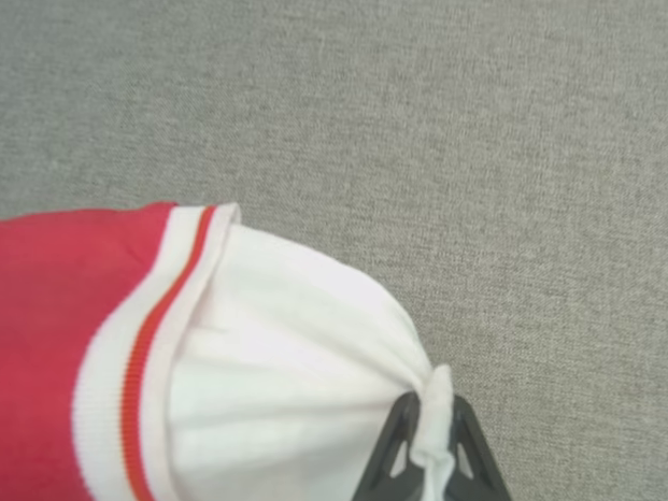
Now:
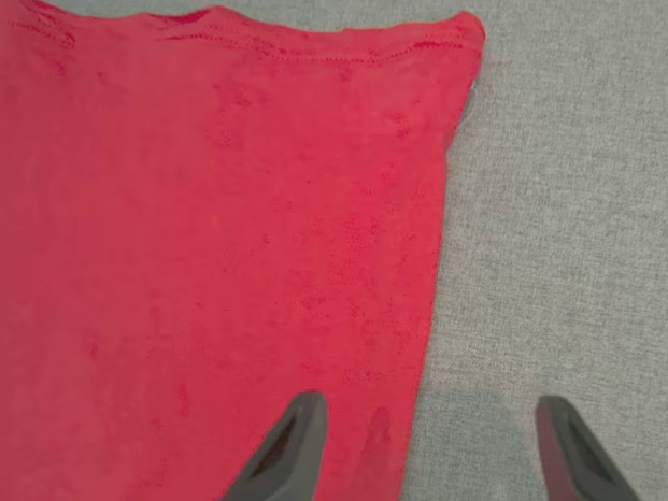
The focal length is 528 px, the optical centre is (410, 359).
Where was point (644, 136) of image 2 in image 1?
[599, 19]
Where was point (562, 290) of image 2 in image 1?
[517, 174]
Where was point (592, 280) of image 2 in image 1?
[551, 163]
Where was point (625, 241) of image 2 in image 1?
[585, 123]
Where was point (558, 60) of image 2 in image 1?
out of view
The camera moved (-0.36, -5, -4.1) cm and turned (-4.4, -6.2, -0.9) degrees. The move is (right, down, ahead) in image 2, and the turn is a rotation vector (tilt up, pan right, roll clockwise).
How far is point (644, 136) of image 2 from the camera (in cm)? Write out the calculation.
In image 1: (599, 19)
Lens distortion: too large to triangulate
Estimated depth ≈ 22.2 cm
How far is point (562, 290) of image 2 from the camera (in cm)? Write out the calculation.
In image 1: (517, 174)
Lens distortion: small
Without the rotation = (517, 174) rotated by (4.4, 6.2, 0.9) degrees = (586, 123)
Shift in y = 123 − 290 = -167 px
Pixels from centre = 123 − 359 = -236 px
Depth = (focal length × move down − pixels from centre × move ahead) ÷ shift = (528 × (-5) − (-236) × (-4.1)) ÷ (-167) = (-2640 − 967.6) ÷ (-167) = -3607.6 ÷ (-167) = 21.6 cm
